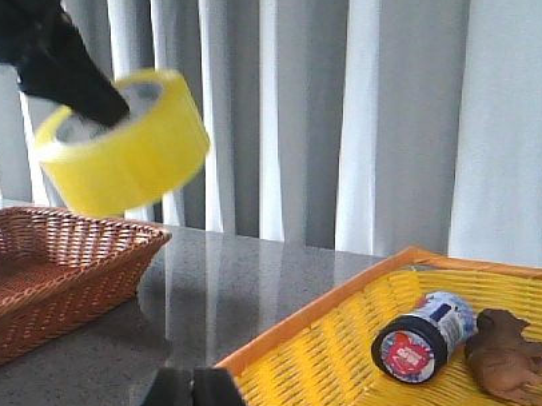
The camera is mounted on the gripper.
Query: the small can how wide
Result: 43 mm.
